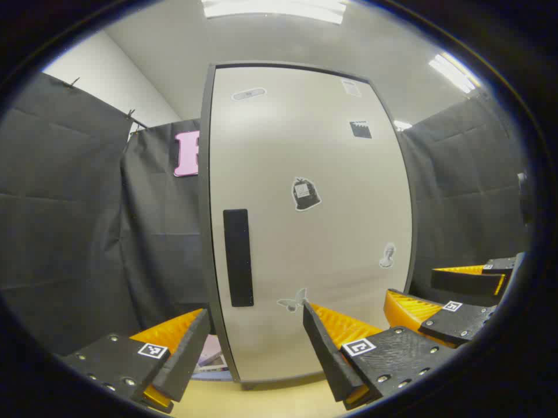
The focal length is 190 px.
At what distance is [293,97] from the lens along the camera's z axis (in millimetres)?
285

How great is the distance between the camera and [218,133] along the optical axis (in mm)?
258

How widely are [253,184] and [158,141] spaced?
1115 mm

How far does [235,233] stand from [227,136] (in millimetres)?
167

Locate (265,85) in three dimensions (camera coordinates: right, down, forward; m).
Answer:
(-0.014, -0.272, 0.285)

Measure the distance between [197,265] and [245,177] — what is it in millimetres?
761

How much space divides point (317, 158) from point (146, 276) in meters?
1.006

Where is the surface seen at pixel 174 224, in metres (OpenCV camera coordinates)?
(-0.538, 0.094, 0.846)

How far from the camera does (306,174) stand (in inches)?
10.35

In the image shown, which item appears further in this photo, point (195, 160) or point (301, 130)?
point (195, 160)

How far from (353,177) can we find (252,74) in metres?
0.310

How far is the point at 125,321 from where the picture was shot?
550 mm

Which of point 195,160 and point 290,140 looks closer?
point 290,140

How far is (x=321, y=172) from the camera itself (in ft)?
0.873

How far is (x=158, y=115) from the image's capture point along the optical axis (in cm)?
173.7

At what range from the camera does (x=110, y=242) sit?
65.3cm

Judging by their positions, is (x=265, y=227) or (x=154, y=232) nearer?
(x=265, y=227)

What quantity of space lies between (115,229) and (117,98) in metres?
1.494

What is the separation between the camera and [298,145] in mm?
269

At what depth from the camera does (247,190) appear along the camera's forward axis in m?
0.251

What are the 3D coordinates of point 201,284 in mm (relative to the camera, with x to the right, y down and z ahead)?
(-371, 431, 798)
